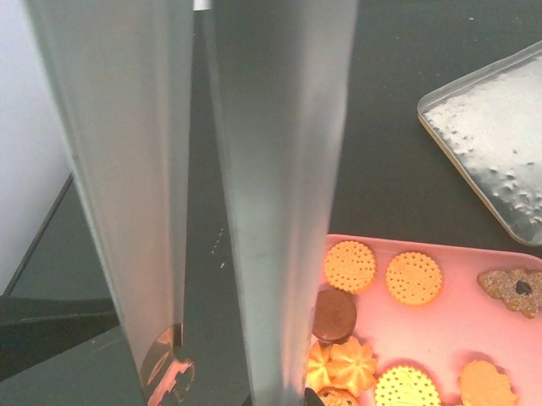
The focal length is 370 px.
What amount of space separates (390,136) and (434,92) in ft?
0.212

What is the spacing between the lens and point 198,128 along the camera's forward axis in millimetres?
487

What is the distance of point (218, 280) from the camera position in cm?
37.9

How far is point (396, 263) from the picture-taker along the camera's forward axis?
32.0 centimetres

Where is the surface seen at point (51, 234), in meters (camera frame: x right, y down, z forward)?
(-0.290, 0.042, 0.485)

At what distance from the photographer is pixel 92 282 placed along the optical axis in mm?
428

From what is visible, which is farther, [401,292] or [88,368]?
[88,368]

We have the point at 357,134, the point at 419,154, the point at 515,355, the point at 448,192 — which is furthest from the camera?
the point at 357,134

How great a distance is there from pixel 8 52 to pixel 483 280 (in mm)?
622

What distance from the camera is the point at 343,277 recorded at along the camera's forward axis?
0.329 m

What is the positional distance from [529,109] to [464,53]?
105 millimetres

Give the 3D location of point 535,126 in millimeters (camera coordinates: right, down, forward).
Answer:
(253, -73, 344)

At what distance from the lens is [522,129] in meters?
0.346

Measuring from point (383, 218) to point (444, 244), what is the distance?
0.194 feet

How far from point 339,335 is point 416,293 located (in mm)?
73

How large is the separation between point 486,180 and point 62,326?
0.349 meters

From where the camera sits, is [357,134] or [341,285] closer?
[341,285]

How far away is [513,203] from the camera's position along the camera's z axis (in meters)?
0.320

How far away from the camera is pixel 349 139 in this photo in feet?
1.340

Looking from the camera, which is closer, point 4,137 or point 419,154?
point 419,154

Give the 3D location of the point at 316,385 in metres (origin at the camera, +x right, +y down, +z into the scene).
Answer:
(0.035, 0.141, 0.281)

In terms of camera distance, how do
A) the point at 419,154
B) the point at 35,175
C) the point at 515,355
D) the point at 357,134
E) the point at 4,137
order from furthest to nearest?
the point at 35,175
the point at 4,137
the point at 357,134
the point at 419,154
the point at 515,355

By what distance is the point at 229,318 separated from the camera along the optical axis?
0.357 metres
